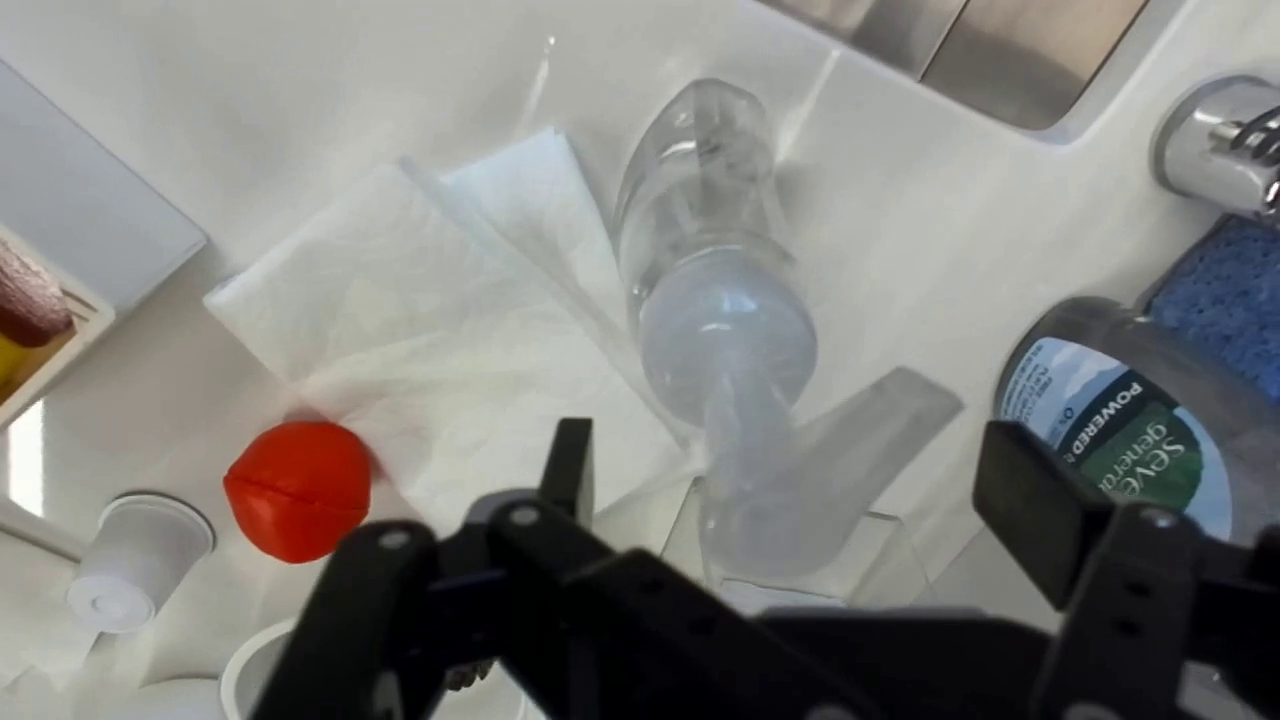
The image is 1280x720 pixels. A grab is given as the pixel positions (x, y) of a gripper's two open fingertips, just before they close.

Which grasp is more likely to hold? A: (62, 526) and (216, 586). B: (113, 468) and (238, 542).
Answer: A

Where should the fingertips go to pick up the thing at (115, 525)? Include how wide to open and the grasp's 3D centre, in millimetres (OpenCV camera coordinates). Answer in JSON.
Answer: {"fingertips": [[76, 523], [207, 581]], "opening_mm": 61, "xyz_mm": [-238, 90, 348]}

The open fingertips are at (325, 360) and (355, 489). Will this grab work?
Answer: No

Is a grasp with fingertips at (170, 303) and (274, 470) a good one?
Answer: No

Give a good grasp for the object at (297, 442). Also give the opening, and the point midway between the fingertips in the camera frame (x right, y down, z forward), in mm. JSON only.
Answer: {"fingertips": [[217, 437], [393, 510]], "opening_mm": 79, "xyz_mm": [-148, 49, 323]}

